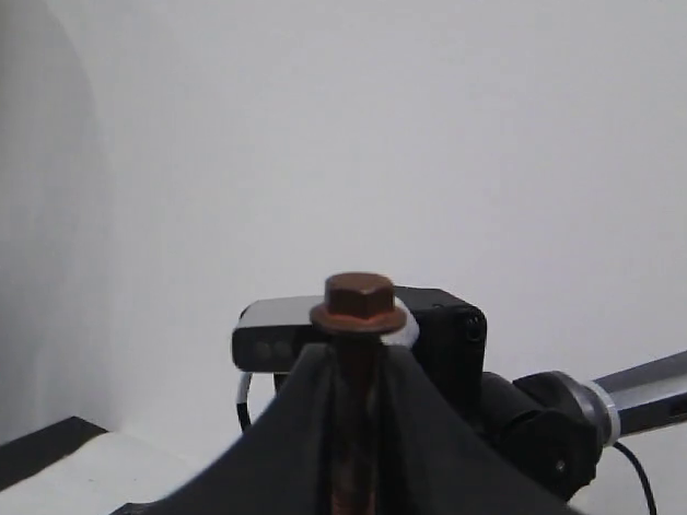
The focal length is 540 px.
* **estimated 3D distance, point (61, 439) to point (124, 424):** 76 millimeters
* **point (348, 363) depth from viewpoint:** 112 millimeters
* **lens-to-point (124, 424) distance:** 757 millimeters
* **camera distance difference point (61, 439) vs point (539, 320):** 117 millimeters
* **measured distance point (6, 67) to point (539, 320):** 790 millimeters
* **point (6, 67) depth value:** 763 millimeters
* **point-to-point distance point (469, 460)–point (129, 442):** 760 millimeters
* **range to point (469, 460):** 75 millimeters
